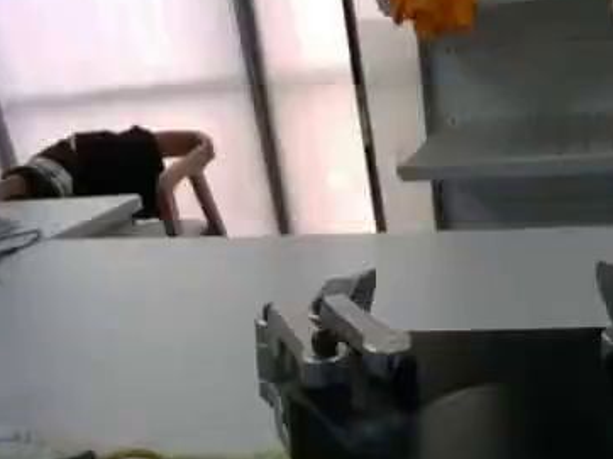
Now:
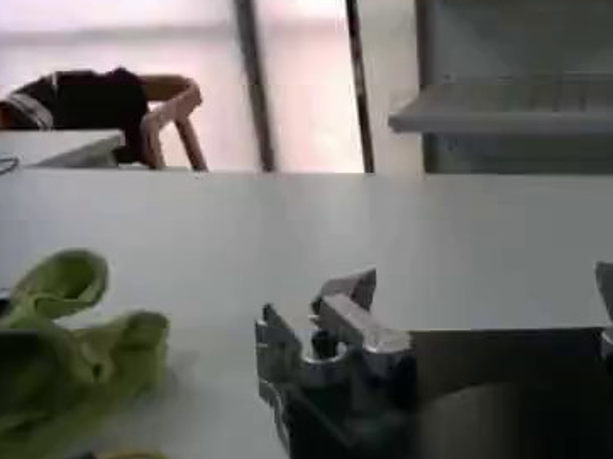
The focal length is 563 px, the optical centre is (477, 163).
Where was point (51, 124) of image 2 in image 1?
[71, 186]
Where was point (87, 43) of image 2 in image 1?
[105, 103]
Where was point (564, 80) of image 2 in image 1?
[568, 120]
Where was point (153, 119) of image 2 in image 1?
[168, 176]
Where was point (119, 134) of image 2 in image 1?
[136, 198]
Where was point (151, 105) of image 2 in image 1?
[166, 162]
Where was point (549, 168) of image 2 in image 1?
[558, 206]
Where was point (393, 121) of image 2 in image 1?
[401, 170]
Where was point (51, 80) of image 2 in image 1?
[70, 142]
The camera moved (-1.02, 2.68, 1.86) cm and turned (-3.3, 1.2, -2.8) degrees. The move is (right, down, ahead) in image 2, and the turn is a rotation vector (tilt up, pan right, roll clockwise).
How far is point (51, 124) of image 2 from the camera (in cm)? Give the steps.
In image 1: (71, 186)
Lens distortion: small
Without the rotation = (71, 186) rotated by (3.3, -1.2, 2.8) degrees = (53, 133)
Shift in y = 133 - 124 = 9 px, too small to triangulate
Depth ≈ 165.4 cm
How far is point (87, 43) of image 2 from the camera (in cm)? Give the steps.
In image 1: (105, 103)
Lens distortion: small
Without the rotation = (105, 103) rotated by (3.3, -1.2, 2.8) degrees = (89, 50)
Shift in y = 50 - 43 = 7 px, too small to triangulate
Depth ≈ 205.4 cm
